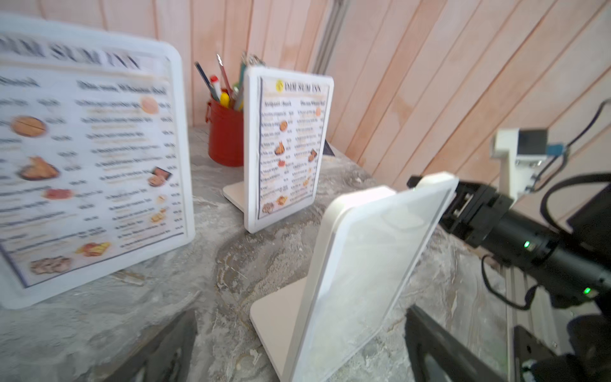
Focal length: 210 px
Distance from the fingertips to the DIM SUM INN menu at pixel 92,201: 223 mm.
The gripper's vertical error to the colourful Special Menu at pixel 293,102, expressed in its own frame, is 61 mm up.
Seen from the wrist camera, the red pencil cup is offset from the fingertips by 144 mm to the left.
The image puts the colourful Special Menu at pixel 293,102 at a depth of 302 mm.
